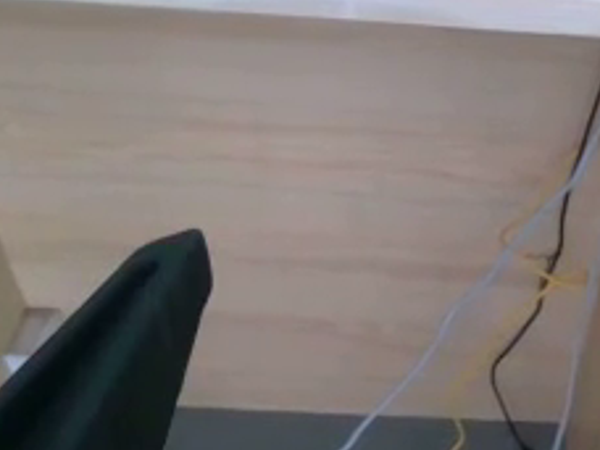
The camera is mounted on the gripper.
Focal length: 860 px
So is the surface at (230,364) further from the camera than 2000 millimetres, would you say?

no

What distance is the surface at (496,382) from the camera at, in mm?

1219 millimetres or so.

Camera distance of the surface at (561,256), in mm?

1025 millimetres, roughly.

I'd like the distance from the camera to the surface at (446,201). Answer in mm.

Estimated at 1011 millimetres.

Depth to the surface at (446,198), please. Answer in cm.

Looks like 100.8 centimetres.

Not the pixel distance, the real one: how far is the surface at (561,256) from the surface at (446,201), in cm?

~15.8 centimetres

